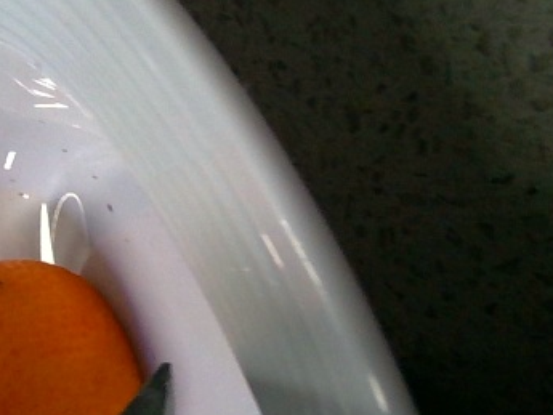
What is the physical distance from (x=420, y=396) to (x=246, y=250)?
0.154 ft

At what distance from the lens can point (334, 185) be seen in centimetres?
9.5

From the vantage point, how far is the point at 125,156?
7.1 cm

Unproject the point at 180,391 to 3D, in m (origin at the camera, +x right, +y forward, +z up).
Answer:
(-0.022, 0.145, -0.043)

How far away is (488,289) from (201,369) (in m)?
0.07

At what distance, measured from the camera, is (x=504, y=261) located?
7.8 cm

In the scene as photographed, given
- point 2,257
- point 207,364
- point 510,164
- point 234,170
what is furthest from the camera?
point 2,257

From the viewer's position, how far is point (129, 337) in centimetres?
15.7

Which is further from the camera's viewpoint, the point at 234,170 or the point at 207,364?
the point at 207,364

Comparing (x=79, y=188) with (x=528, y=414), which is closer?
(x=528, y=414)

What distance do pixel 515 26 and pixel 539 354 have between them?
0.04 m

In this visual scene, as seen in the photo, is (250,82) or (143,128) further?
(250,82)

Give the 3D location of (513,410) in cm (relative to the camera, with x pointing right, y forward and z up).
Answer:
(3.0, 8.2, -2.6)

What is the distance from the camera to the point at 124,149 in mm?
70

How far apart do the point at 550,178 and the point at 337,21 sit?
3.4 cm

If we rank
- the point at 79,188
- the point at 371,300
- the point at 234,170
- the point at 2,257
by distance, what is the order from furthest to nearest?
the point at 2,257 > the point at 79,188 > the point at 371,300 > the point at 234,170

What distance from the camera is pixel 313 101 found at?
0.09 m

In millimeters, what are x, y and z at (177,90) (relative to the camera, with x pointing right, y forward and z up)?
(-9, 56, 10)

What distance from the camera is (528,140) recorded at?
0.237 feet

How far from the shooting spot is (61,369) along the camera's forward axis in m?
0.13

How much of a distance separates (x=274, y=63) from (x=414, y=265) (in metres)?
0.04

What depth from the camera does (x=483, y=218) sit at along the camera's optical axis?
0.08 meters
